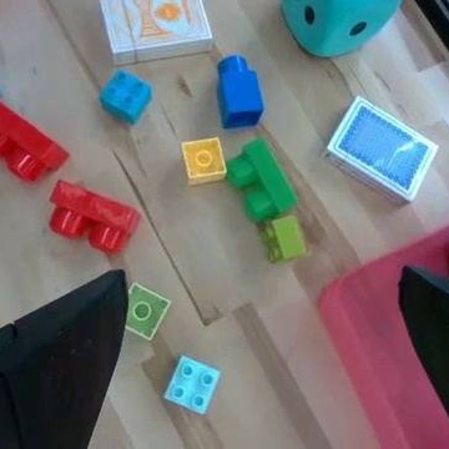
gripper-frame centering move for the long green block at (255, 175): 1 cm right, 3 cm down.
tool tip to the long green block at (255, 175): 24 cm.
